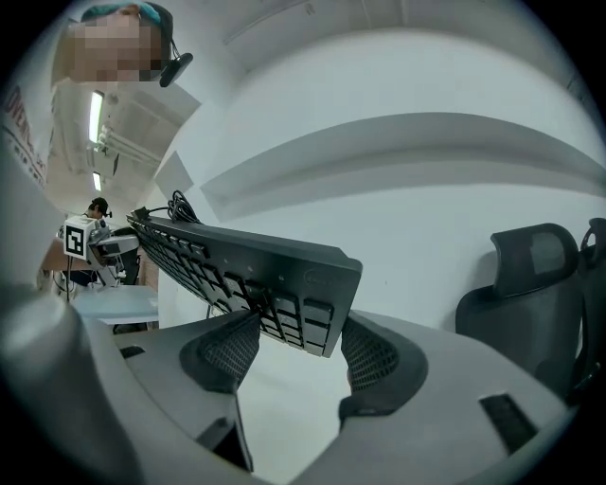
In terms of distance from the camera, by what margin does pixel [301, 221] exceed pixel [352, 235]?
A) 2.6 centimeters
B) 1.4 centimeters
C) 8.6 centimeters
D) 4.7 centimeters
C)
Figure out whether pixel [224, 223] or pixel [383, 213] is nearer the camera.
A) pixel [383, 213]
B) pixel [224, 223]
A)
Let me know the depth of pixel [304, 224].
A) 26.9 centimeters
B) 97.8 centimeters
C) 51.3 centimeters
C)
how far away is pixel [385, 206] from the camera in this shot
A) 80.6 centimeters
B) 40.8 centimeters
B)
distance camera pixel [382, 118]
A) 48.7 centimeters
B) 18.4 centimeters
C) 29.9 centimeters
D) 79.1 centimeters
C)
